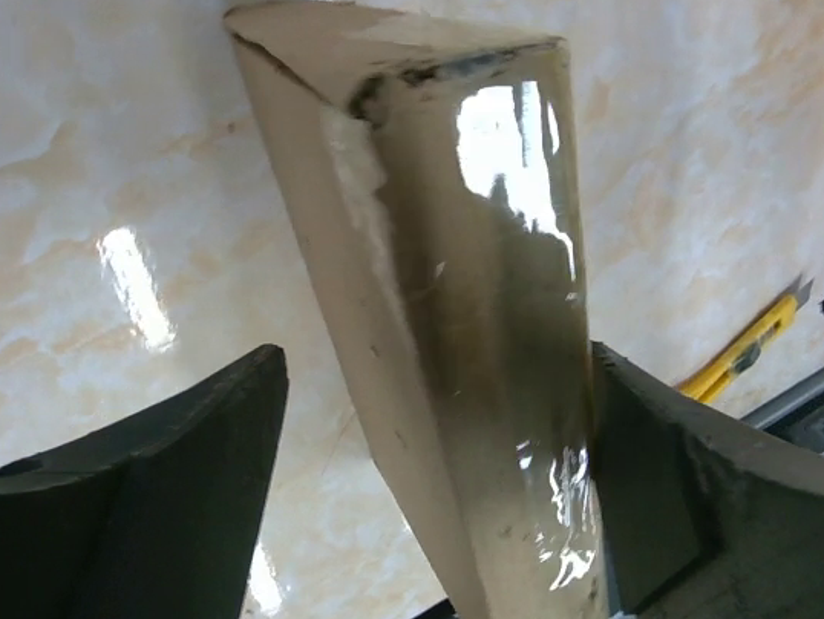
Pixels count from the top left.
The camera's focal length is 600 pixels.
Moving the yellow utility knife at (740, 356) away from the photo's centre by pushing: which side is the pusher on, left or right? Left
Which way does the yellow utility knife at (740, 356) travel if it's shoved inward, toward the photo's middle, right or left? Left
